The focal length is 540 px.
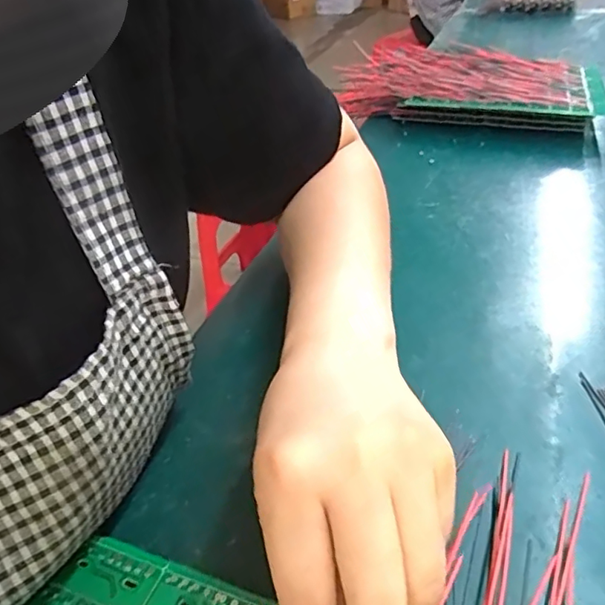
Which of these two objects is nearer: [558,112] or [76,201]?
[76,201]

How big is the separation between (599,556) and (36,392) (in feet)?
0.755

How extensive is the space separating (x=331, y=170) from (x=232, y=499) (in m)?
0.197

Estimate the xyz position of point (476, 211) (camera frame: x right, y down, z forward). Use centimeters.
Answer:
(14.9, -7.7, 46.0)

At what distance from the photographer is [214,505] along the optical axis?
9.83 inches

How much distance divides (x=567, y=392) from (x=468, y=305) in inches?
3.66

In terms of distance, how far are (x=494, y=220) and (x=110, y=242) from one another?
13.14 inches

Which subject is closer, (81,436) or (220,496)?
(81,436)

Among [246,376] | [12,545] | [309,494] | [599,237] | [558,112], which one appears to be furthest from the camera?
[558,112]

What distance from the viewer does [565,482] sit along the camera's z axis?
246 mm

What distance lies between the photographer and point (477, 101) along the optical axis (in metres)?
0.585

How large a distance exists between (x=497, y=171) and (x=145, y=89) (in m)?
0.395

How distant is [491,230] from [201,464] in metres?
0.296

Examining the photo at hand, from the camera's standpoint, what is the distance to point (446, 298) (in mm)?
375

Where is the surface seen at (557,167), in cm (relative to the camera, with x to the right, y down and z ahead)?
(25.2, -13.3, 53.1)

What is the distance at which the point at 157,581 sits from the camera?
212mm

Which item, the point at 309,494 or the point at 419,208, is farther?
the point at 419,208

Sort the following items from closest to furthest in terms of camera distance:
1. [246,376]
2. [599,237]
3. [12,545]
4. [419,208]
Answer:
[12,545]
[246,376]
[599,237]
[419,208]

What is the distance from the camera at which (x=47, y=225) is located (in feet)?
0.662

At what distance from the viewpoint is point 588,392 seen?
0.952 ft

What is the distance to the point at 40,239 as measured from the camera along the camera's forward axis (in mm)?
201

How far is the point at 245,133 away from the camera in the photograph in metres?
0.274

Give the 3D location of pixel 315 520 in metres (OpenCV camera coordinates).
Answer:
(0.004, 0.063, 0.154)
